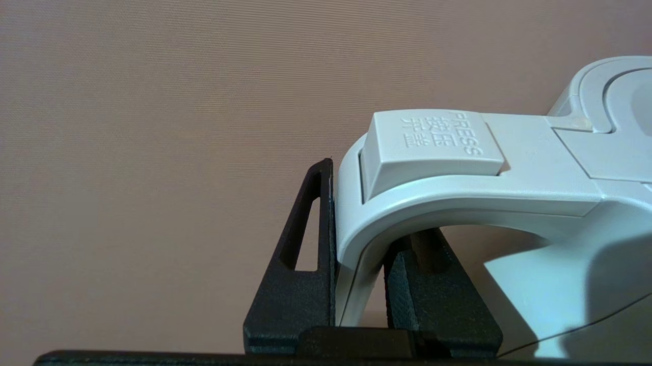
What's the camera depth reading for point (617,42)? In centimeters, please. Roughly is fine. 44 centimeters
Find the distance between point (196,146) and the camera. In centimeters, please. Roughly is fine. 46 centimeters
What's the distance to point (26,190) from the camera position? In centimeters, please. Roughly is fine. 46 centimeters
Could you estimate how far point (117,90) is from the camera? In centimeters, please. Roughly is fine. 41 centimeters
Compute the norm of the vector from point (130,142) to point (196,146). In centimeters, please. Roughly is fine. 9 centimeters
